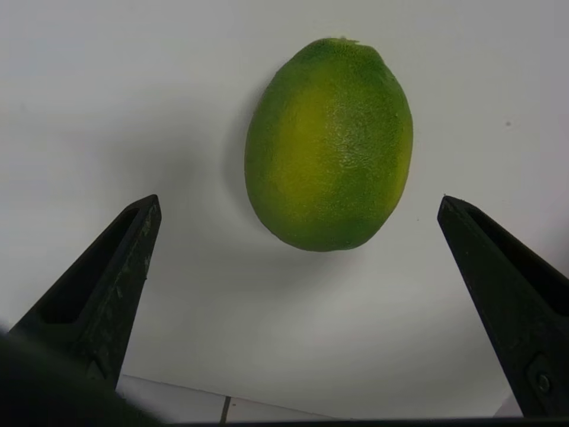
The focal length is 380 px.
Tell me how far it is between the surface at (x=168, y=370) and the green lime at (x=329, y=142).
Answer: 0.265 metres
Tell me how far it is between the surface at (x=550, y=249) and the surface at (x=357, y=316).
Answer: 0.115 metres
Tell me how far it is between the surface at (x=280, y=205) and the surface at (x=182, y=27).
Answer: 0.096 metres
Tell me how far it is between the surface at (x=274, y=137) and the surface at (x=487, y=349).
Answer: 0.212 metres
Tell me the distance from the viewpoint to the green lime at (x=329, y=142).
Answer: 0.130 metres
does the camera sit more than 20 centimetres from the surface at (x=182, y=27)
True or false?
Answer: false
